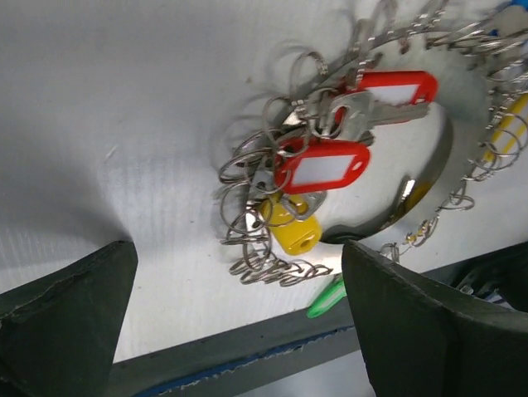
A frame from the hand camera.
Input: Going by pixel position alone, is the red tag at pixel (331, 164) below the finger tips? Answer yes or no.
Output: No.
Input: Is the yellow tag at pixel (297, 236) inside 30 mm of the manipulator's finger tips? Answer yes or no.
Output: No
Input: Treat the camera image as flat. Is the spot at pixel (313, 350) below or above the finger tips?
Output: The spot at pixel (313, 350) appears below the finger tips in the camera image.
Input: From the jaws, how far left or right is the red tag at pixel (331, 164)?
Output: My estimate is 40 mm to the right.
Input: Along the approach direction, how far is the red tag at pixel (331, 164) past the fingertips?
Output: Roughly 29 mm ahead of the tips.
